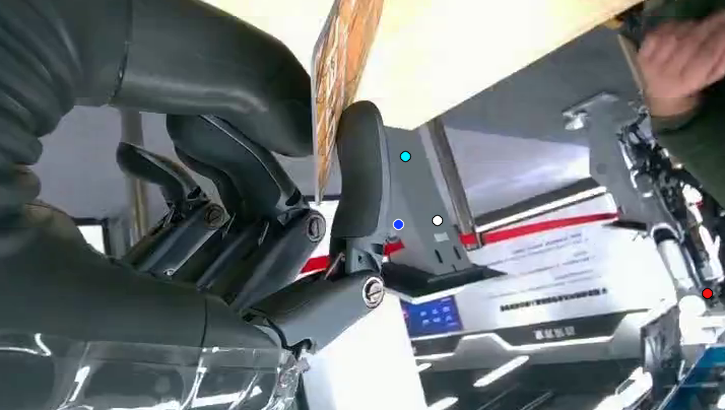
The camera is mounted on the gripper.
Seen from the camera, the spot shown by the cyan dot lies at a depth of 1.7 m.
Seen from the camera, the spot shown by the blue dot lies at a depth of 1.6 m.
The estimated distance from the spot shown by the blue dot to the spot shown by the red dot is 1.3 m.
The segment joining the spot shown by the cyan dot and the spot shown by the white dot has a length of 0.3 m.
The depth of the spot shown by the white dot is 1.6 m.
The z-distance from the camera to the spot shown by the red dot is 1.8 m.
